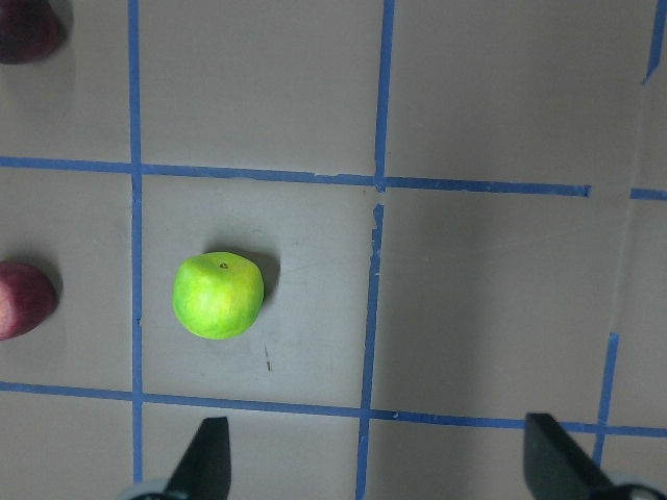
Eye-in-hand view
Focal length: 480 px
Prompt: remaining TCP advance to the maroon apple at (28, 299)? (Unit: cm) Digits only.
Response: 29.1

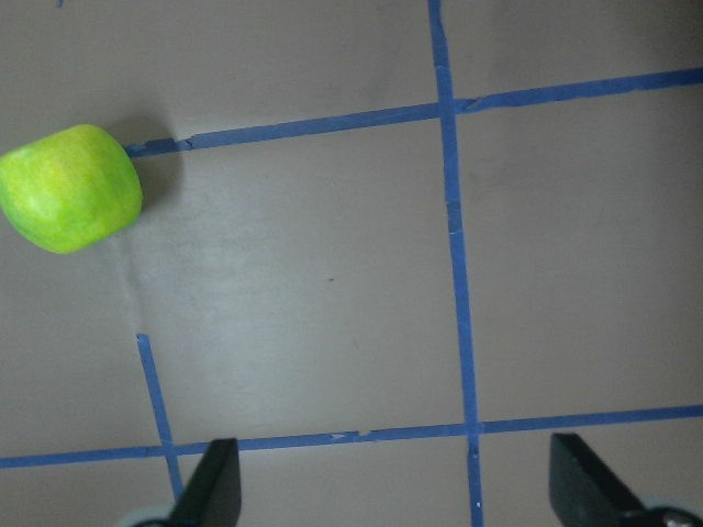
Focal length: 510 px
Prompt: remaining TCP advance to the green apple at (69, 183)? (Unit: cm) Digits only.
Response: 14.9

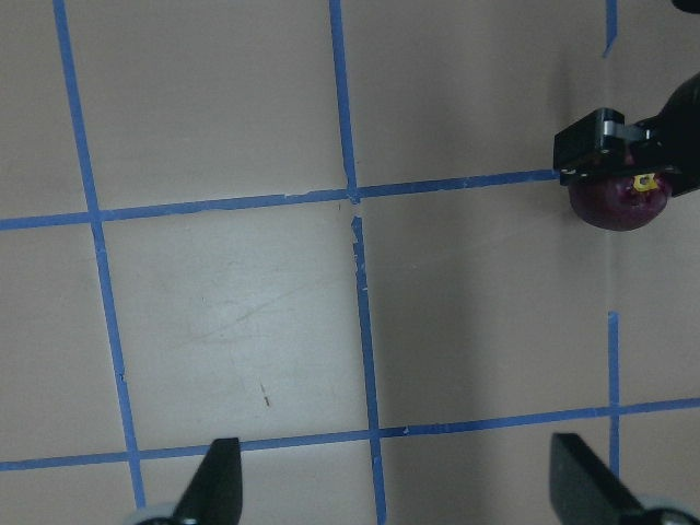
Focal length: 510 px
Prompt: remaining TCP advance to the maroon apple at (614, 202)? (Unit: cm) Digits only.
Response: 25.8

